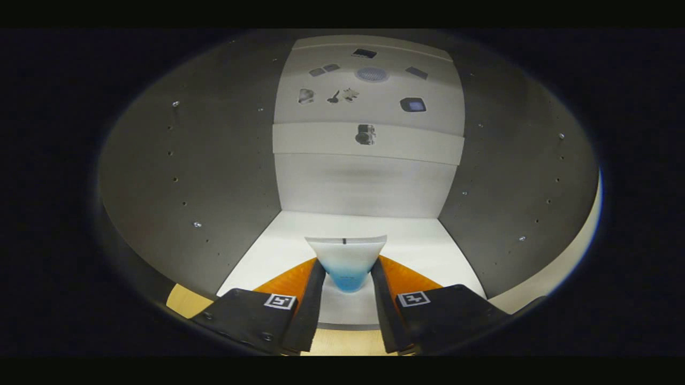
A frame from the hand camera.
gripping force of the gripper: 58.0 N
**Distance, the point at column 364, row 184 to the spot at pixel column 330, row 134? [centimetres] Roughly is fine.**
12

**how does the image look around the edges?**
it's a wide fisheye-style view that goes black around the edges.

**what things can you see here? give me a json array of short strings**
["gripper with two black fingers", "orange gripper parts", "black and white square markers", "white and blue object between the fingers", "dark side panels", "white surface", "pale panel with dark pictures or shapes on it"]

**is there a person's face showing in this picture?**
no, there isn't one

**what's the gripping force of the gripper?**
58.0 N

